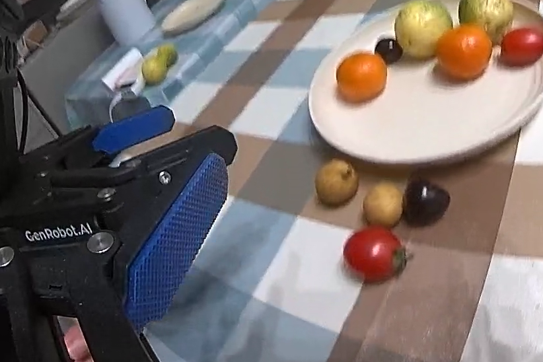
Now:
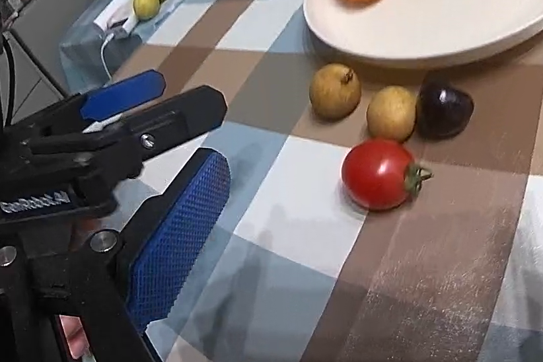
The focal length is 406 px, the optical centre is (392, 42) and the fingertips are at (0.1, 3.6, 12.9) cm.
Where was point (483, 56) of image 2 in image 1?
[460, 158]
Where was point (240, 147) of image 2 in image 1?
[254, 223]
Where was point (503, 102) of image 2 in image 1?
[475, 195]
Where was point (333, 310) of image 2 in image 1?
[335, 357]
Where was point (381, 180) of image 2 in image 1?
[374, 257]
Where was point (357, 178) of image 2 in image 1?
[355, 256]
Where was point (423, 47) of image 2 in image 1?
[410, 149]
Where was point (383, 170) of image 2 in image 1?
[376, 250]
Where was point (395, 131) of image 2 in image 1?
[386, 220]
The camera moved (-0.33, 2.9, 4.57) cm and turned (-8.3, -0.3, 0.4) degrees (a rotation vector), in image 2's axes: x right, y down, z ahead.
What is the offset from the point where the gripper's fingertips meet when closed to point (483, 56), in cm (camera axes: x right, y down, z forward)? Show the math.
In image 1: (460, 158)
Lens distortion: too large to triangulate
Depth ≈ 20.6 cm
Right of the camera = (x - centre x) · depth / focal length = (483 - 392) · 20.6 / 406 = 4.6 cm
Down from the camera = (y - centre y) · depth / focal length = (56 - 42) · 20.6 / 406 = 0.7 cm
From the fingertips = (right, down, depth) - fingertips = (4.6, 0.7, 20.6) - (0.1, 3.6, 12.9) = (4.5, -2.9, 7.7) cm
Between the fingers? no
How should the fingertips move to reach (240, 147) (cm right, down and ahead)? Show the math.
In image 1: (254, 223)
Lens distortion: too large to triangulate
Depth ≈ 23.3 cm
Right of the camera ≈ -9.5 cm
Down from the camera ≈ 6.5 cm
From the fingertips = (right, down, depth) - fingertips = (-9.5, 6.5, 23.3) - (0.1, 3.6, 12.9) = (-9.6, 2.9, 10.4) cm
Between the fingers? no
